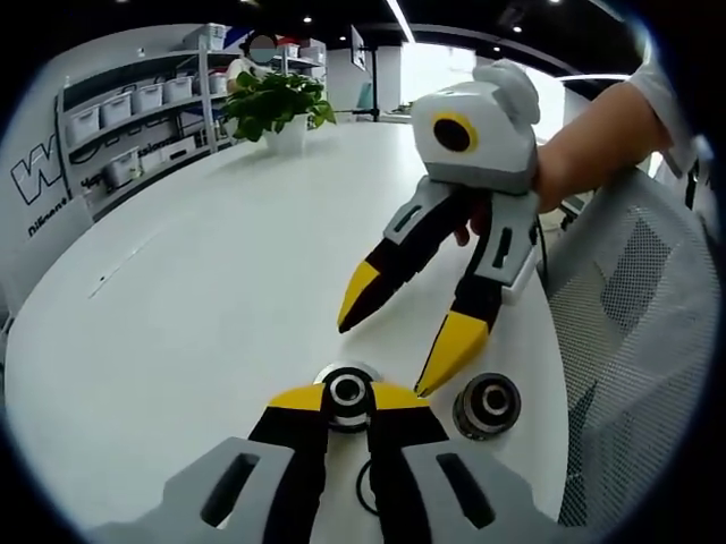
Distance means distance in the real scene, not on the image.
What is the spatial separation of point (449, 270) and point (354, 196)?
0.21 m

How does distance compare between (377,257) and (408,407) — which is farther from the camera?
(377,257)

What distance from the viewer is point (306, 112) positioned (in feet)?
2.00

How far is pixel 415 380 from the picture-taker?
0.475 feet

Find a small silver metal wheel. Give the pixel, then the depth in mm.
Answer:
(346, 392), 122 mm

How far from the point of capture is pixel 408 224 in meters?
0.16

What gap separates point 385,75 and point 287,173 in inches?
191.94

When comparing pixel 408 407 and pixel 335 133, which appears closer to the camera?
pixel 408 407

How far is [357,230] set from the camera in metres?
0.29

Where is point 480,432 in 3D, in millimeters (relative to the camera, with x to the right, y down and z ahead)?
(69, 89, 102)

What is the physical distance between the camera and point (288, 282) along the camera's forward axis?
218 mm

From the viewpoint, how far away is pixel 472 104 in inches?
3.58

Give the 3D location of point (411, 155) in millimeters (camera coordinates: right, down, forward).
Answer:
(147, -338, 604)

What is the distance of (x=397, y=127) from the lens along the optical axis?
4.048 feet

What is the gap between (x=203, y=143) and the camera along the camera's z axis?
1893 mm

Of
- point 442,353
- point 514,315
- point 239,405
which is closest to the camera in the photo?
point 442,353

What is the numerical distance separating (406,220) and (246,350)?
0.15 m

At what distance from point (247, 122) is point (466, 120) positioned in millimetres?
703
